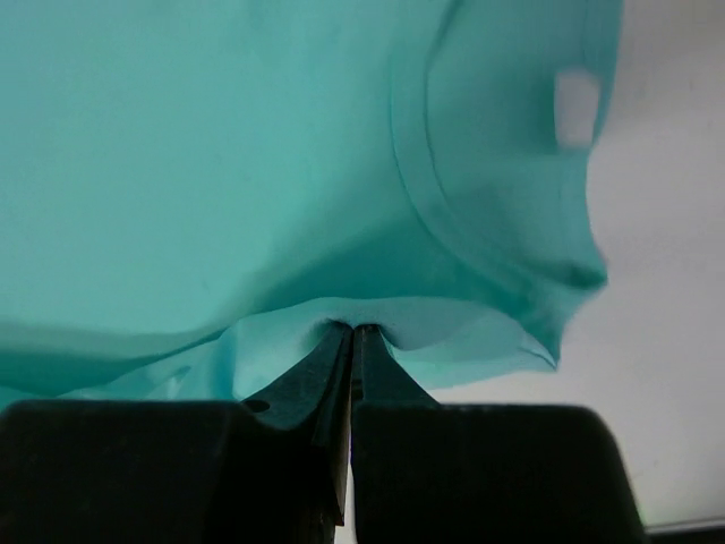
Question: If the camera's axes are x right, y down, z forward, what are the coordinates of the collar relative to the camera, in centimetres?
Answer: 2.2, -3.5, 20.2

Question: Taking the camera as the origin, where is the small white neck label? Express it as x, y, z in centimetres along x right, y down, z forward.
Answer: 8.6, -6.8, 18.5

